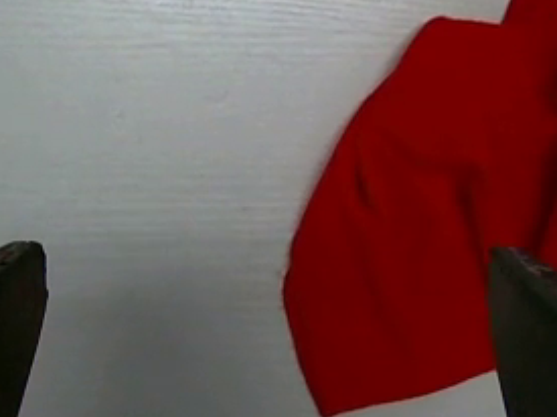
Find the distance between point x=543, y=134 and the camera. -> 29.8 cm
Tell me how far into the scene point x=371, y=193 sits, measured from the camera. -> 30.6 cm
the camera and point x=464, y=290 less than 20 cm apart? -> no
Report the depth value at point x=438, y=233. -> 31.3 cm
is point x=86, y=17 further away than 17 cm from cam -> yes
